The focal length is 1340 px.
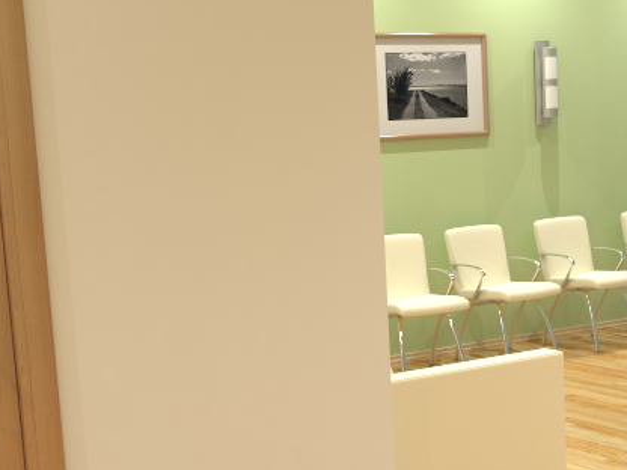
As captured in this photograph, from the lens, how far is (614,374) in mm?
8159

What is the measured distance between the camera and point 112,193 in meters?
3.59

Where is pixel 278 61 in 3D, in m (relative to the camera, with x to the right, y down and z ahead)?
(-0.09, -0.48, 3.82)

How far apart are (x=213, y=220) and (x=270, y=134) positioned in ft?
0.97

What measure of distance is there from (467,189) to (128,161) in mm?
5816

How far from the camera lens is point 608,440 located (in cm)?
651

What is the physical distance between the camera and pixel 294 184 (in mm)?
3858

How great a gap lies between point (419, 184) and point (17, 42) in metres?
5.77

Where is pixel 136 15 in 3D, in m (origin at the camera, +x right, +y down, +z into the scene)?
(-0.46, -0.57, 3.61)

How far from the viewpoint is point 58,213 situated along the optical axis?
11.6 feet

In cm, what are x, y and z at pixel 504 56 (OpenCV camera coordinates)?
(132, -123, 932)

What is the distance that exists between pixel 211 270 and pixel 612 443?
132 inches

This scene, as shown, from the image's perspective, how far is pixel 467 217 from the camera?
9.23 m

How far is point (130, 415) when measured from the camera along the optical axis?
3641 millimetres

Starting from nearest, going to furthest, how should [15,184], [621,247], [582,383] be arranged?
1. [15,184]
2. [582,383]
3. [621,247]

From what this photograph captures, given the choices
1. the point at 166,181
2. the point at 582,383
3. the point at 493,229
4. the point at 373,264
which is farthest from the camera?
the point at 493,229

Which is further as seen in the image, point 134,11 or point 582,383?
point 582,383

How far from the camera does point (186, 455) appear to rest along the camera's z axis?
3.73 meters

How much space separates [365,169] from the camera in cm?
397

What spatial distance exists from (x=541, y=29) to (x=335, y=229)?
5921 mm

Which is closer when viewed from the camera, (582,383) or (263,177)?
(263,177)

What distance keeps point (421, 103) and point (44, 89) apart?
5.70m

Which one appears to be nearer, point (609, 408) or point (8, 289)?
point (8, 289)
